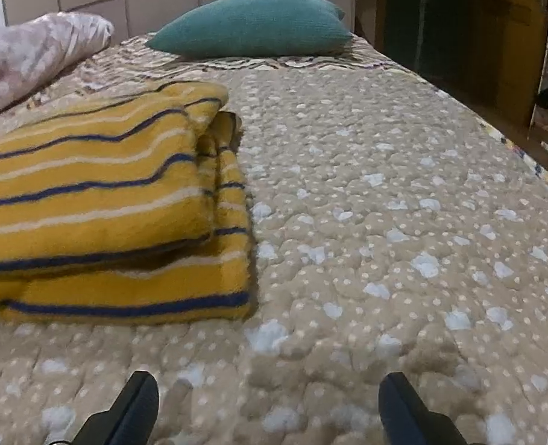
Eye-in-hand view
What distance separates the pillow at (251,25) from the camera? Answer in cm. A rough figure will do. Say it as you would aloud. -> sixty-nine centimetres
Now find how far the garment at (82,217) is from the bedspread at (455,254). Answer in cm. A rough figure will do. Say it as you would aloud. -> nineteen centimetres
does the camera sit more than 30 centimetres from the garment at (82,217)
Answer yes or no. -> no
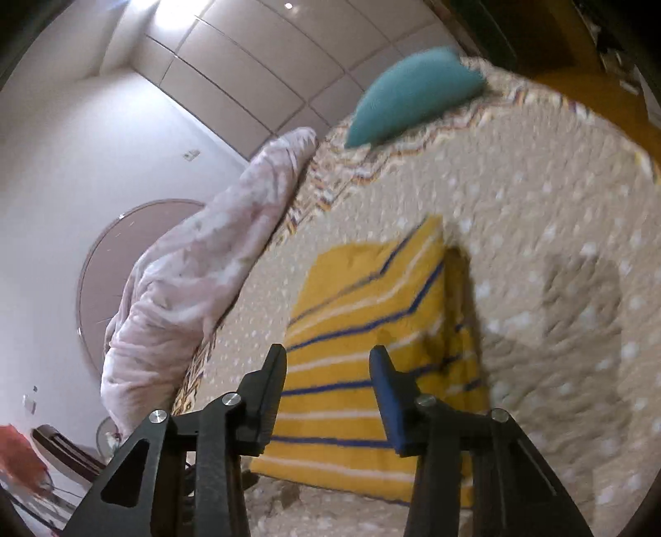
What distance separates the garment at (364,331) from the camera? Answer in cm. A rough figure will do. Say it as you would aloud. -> eighteen centimetres
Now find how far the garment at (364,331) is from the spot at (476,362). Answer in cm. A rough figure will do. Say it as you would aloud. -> nine centimetres
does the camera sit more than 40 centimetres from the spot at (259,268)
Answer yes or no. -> yes
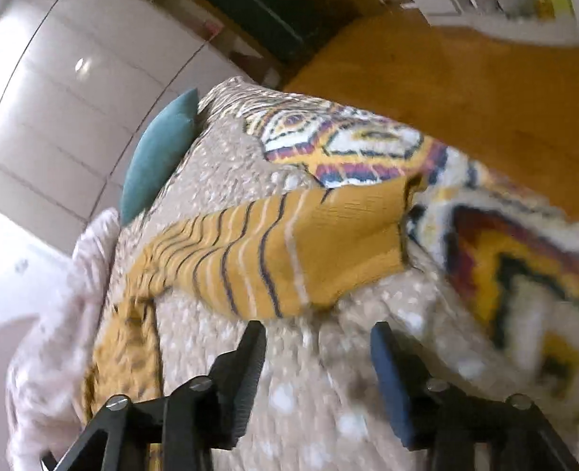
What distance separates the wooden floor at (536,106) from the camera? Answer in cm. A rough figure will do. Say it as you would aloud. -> sixty-one centimetres
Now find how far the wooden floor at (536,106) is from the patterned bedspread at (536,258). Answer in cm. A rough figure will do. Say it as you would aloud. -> ninety-six centimetres
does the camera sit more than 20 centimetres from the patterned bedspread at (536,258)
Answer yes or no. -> no
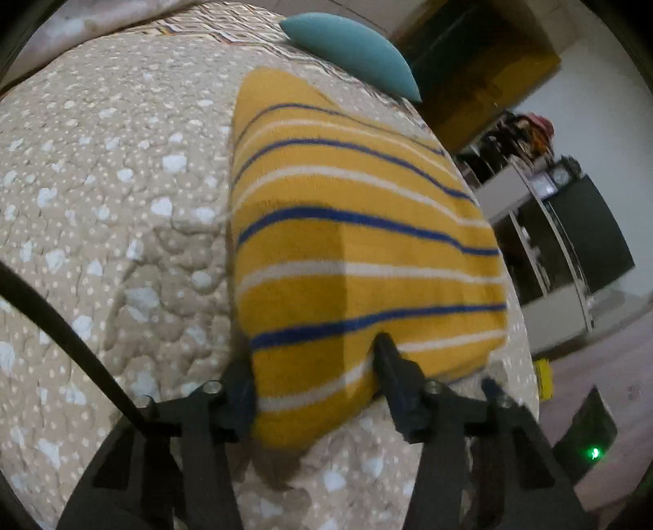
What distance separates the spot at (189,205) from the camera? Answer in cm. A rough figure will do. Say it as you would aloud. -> thirteen centimetres
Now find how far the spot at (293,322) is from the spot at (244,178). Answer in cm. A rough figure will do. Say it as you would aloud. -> seven centimetres
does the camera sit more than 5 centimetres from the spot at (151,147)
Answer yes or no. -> yes
